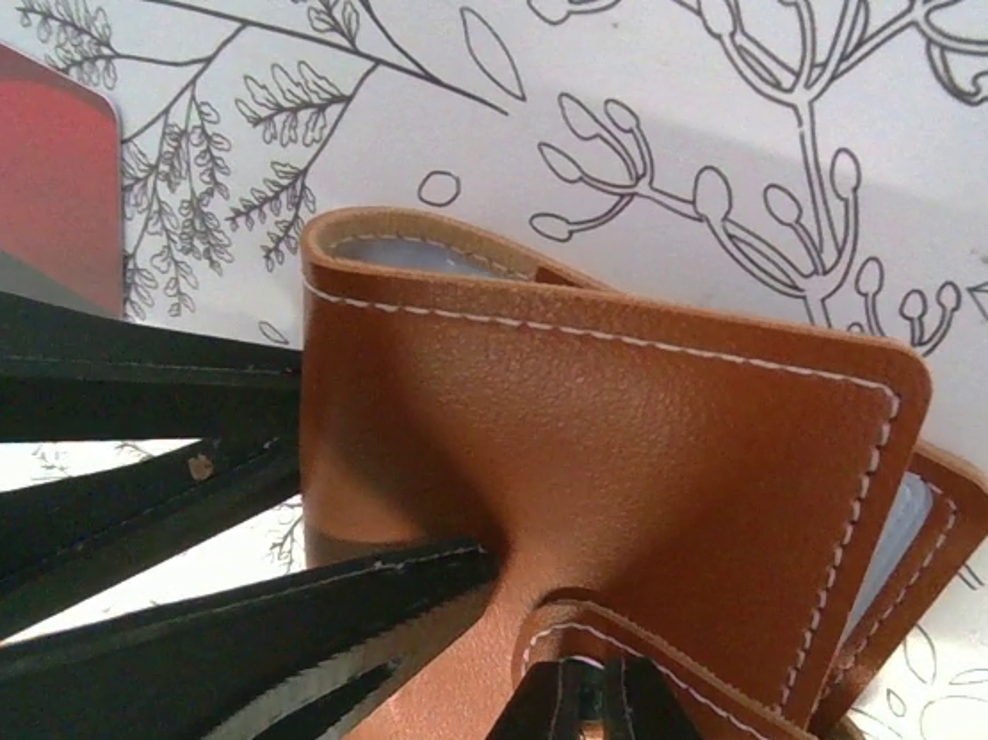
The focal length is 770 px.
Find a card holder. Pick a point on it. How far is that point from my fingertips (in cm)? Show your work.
Where the fingertips would meet: pixel (602, 699), depth ≈ 9.5 cm
Card holder: pixel (670, 449), depth ≈ 7.8 cm
Forward = object depth - fingertip depth = 7.8 - 9.5 = -1.7 cm
Right of the fingertips ≈ 0.7 cm
Down from the fingertips ≈ -3.2 cm
Straight-line distance = √(forward² + right² + down²) = √((-1.7)² + 0.7² + (-3.2)²) = 3.7 cm
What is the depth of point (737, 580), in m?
0.083
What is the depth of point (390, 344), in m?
0.084
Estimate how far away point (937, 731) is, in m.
0.098
